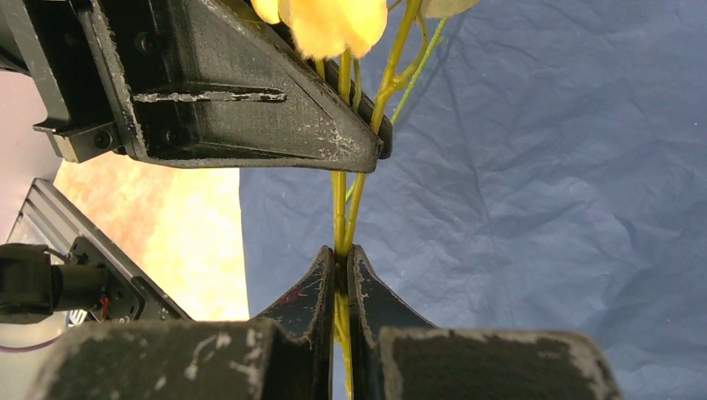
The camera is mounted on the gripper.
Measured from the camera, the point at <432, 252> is 12.7 inches away.
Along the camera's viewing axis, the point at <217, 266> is 17.3 inches out.
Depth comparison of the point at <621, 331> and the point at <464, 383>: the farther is the point at <621, 331>.
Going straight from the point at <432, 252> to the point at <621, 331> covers 5.7 inches.
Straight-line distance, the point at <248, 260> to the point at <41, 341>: 17.0 inches.
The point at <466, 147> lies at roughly 12.7 inches from the camera.
